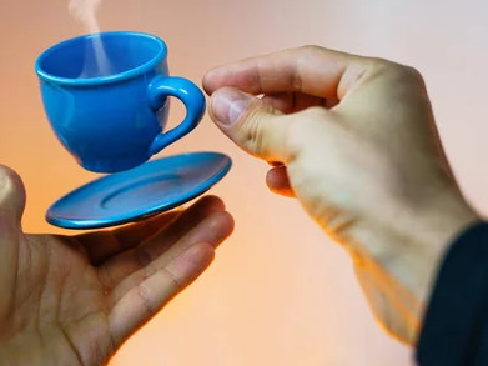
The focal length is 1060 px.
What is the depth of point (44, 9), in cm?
63.7
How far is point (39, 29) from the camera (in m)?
0.641
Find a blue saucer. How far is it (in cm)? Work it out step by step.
Pixel: (140, 190)
Edge pixels: (48, 220), (230, 163)
Size in the image = √((230 − 48)² + (220 − 163)²) = 191 px
Real size ≈ 9.8 cm
Depth = focal length × real size / size in the image = 1060 × 9.8 / 191 = 54.4 cm
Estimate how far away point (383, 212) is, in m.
0.462
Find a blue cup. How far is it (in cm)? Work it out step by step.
Pixel: (115, 100)
Edge pixels: (40, 84), (200, 119)
Size in the image = √((200 − 40)² + (119 − 84)²) = 164 px
Real size ≈ 7.9 cm
Depth = focal length × real size / size in the image = 1060 × 7.9 / 164 = 51.1 cm
